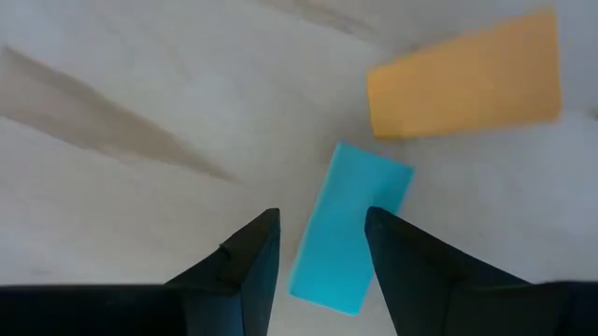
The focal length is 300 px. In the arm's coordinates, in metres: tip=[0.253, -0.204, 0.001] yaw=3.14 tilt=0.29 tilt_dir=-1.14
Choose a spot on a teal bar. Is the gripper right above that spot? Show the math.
Teal bar: at (348, 229)
Spot straight below the gripper: (329, 223)
Gap right in the image ≈ 0.006 m
Gap up in the image ≈ 0.000 m
Image right, in the arm's axes = (cos(yaw), sin(yaw)) = (cos(3.14), sin(3.14)) = (-1.000, 0.002)
Image up, in the arm's axes = (-sin(yaw), cos(yaw)) = (-0.002, -1.000)
Move = gap right · image right + gap up · image up = 0.006 · (-1.000, 0.002) + 0.000 · (-0.002, -1.000) = (-0.006, 0.000) m
New position = tip + move = (0.253, -0.204) + (-0.006, 0.000) = (0.247, -0.204) m
Length of the move = √((-0.006)² + 0.000²) = 0.006 m
Lined up (within 0.02 m)? 0.006 < 0.02, so yes
